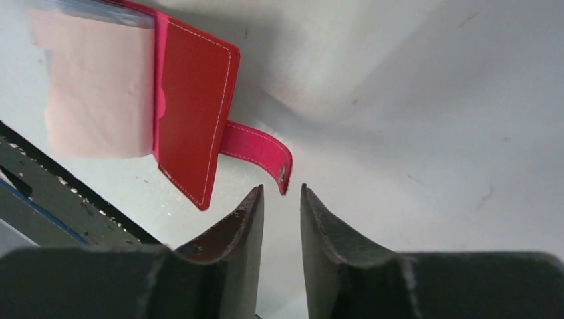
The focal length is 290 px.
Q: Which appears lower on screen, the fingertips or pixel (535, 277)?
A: Pixel (535, 277) is lower in the image.
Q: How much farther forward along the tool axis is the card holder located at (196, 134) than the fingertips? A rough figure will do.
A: 4 cm or so.
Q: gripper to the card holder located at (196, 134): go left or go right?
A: Left!
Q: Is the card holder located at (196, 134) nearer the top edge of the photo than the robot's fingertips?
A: Yes.
